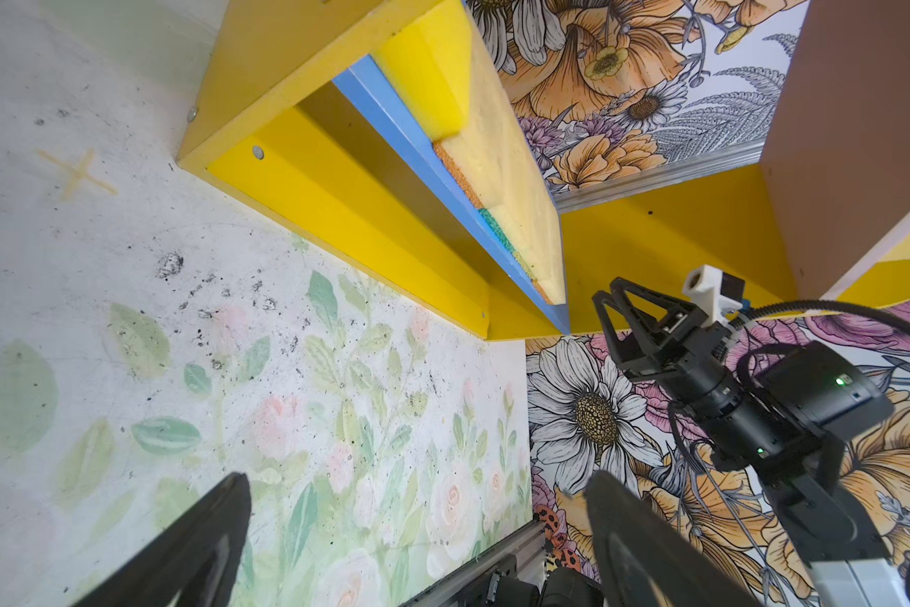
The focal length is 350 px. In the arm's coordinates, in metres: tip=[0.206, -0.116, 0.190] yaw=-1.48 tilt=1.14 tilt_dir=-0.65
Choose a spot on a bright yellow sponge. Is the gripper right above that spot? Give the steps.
Bright yellow sponge: pixel (423, 60)
Going straight down, the gripper lands at: (141, 449)
Gap right in the image ≈ 0.028 m
Gap up in the image ≈ 0.175 m
Image right, in the arm's axes = (cos(yaw), sin(yaw)) = (cos(-1.48), sin(-1.48)) = (0.091, -0.996)
Image up, in the arm's axes = (-sin(yaw), cos(yaw)) = (0.996, 0.091)
Move = gap right × image right + gap up × image up = 0.028 × (0.091, -0.996) + 0.175 × (0.996, 0.091) = (0.177, -0.012) m
Target = tip + move = (0.206, -0.116) + (0.177, -0.012) = (0.383, -0.128) m
Length of the move = √(0.177² + (-0.012)²) = 0.177 m
Lined up (within 0.02 m)? 0.177 ≥ 0.02, so no
